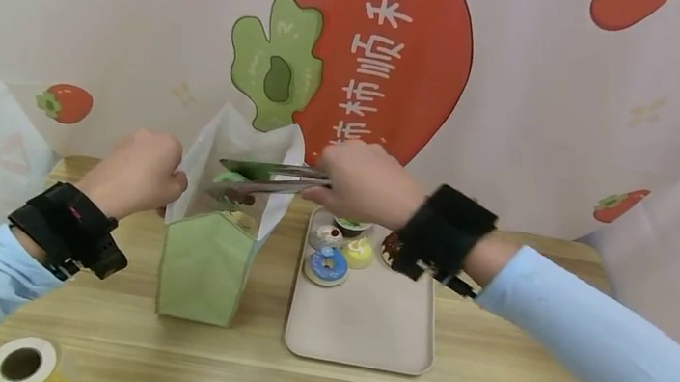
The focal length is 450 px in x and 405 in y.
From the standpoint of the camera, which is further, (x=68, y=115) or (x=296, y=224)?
(x=296, y=224)

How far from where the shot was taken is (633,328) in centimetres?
29.9

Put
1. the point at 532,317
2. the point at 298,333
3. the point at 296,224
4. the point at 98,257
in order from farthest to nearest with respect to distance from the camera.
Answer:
the point at 296,224 > the point at 298,333 > the point at 98,257 > the point at 532,317

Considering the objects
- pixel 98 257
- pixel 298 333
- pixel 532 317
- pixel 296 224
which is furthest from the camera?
pixel 296 224

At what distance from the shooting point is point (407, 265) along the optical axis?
0.379m

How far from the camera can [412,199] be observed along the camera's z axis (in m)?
0.361

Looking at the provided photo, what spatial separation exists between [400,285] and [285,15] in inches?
17.69

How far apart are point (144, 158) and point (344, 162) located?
171mm

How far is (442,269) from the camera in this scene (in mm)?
360

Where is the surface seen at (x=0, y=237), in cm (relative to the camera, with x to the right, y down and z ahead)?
(-24.5, 3.7, 31.5)

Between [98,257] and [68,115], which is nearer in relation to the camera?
[98,257]

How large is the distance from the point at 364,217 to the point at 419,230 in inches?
2.15

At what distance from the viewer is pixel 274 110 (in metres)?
0.658

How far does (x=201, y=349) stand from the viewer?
0.605m

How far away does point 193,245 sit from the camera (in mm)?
504

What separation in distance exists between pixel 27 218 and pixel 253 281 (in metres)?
0.397

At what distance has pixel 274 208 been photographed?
0.518m

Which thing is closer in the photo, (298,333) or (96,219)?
(96,219)

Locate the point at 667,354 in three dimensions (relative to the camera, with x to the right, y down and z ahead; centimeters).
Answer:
(21.0, 11.7, 29.1)

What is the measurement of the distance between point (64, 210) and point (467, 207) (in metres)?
0.301

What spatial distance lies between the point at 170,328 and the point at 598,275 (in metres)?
0.745

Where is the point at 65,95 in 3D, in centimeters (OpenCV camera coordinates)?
(-37.4, -14.4, 62.2)

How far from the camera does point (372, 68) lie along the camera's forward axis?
0.628 meters
